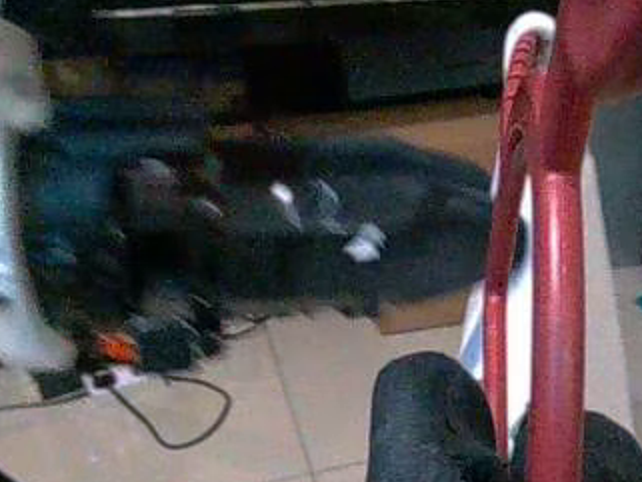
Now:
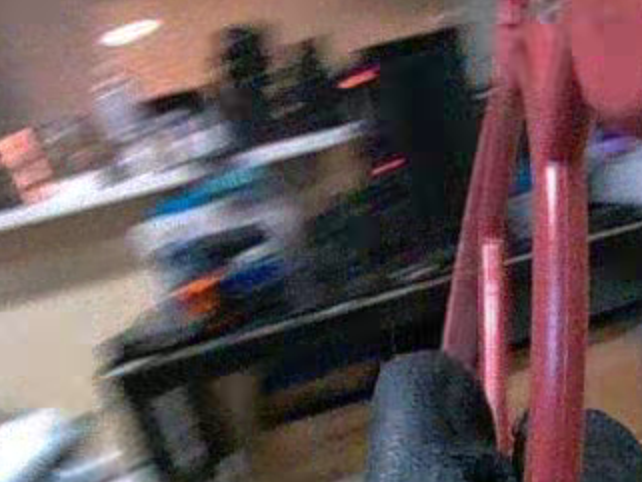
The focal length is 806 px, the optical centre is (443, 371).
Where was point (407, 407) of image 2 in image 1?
on the gripper
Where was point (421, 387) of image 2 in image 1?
on the gripper
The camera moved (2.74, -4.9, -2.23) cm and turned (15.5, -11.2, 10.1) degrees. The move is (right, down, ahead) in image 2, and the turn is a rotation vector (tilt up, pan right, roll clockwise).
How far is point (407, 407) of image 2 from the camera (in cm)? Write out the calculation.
Same point in image 1: it moves with the camera, so can't triangulate
Estimated depth ~ 8.3 cm
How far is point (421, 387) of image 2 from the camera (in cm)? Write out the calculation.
Same point in image 1: it moves with the camera, so can't triangulate
Estimated depth ~ 8.7 cm
